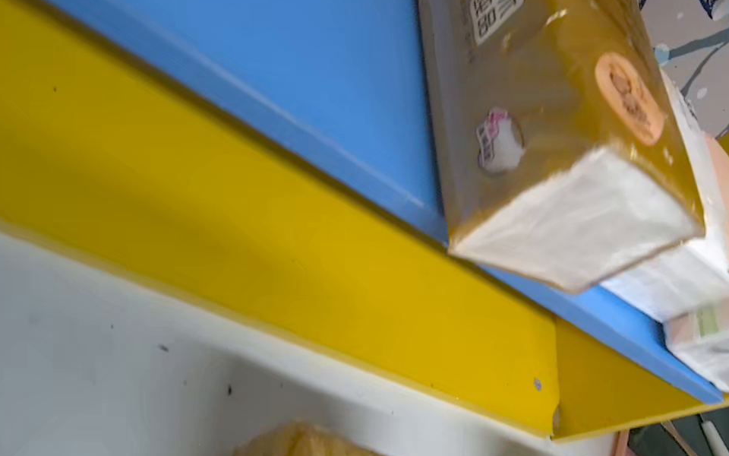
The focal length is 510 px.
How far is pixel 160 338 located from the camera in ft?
0.869

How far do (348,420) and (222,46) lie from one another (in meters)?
0.207

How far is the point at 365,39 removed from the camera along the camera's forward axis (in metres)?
0.215

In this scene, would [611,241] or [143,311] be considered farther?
[143,311]

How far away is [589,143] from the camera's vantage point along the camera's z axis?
0.468 ft

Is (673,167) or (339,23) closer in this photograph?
(673,167)

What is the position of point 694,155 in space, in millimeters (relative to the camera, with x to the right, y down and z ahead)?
(175, -37, 249)

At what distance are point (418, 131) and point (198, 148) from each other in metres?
0.148

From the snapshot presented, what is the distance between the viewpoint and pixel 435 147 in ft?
0.679

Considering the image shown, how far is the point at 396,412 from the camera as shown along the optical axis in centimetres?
32.1

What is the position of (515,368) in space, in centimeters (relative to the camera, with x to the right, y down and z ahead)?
(12.3, 10.6, 39.0)

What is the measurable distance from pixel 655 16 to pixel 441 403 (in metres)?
0.484

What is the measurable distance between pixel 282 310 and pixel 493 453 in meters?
0.185

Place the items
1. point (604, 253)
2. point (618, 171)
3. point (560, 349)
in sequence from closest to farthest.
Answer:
point (618, 171)
point (604, 253)
point (560, 349)

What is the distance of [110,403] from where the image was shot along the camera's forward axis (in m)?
0.242

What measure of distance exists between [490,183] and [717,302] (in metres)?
0.169

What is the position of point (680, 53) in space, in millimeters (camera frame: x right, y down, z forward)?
(381, -197, 578)

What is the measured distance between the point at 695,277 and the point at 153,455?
266mm

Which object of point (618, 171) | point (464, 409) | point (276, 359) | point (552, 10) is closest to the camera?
point (618, 171)

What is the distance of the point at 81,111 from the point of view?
28.1cm

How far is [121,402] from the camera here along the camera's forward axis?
0.800ft

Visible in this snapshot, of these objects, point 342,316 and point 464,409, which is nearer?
point 342,316

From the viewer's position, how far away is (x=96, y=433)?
9.20 inches
